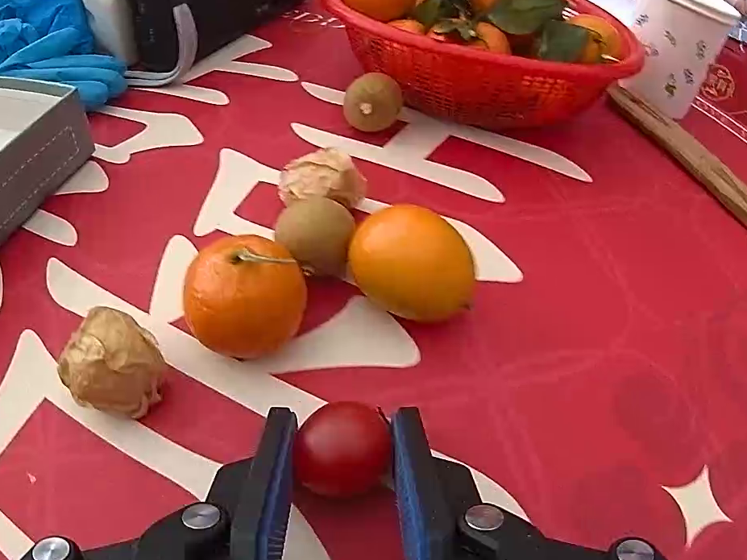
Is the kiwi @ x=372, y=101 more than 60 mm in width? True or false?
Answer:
False.
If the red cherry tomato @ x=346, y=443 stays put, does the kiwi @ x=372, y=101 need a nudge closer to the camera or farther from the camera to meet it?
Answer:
Closer.
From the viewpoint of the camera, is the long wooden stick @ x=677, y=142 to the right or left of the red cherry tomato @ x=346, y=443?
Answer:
Right.
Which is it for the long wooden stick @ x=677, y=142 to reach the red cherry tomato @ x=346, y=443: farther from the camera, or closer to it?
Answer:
Closer.
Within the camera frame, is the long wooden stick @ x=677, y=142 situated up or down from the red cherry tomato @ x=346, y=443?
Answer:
Up.
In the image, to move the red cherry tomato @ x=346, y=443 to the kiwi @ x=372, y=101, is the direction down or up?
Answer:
Up.
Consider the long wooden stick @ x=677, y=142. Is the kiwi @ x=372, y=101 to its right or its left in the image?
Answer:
Left.
